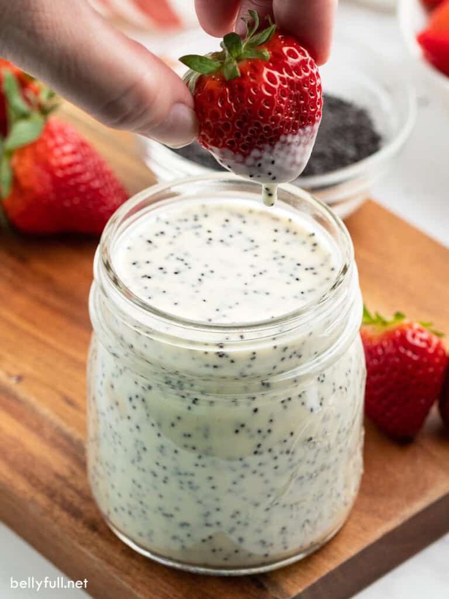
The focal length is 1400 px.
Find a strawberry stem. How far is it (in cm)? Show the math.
Location: (231, 53)
Opposite edges: (184, 79), (275, 27)
Apparent size = √((275 - 184)² + (79 - 27)²) = 105 px
Real size ≈ 2.6 cm
Distance = focal length × real size / apparent size = 1400 × 2.6 / 105 = 34.7 cm
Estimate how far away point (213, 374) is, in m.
0.366
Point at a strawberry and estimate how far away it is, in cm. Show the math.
Location: (256, 104)
Opposite edges: (249, 10), (273, 201)
Apparent size = √((273 - 249)² + (201 - 10)²) = 193 px
Real size ≈ 4.8 cm
Distance = focal length × real size / apparent size = 1400 × 4.8 / 193 = 34.8 cm
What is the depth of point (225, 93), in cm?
35.0
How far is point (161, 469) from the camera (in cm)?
38.6
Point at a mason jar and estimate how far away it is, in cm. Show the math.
Location: (225, 404)
Opposite edges: (219, 174), (231, 572)
Apparent size = √((231 - 219)² + (572 - 174)²) = 398 px
Real size ≈ 11.0 cm
Distance = focal length × real size / apparent size = 1400 × 11.0 / 398 = 38.7 cm
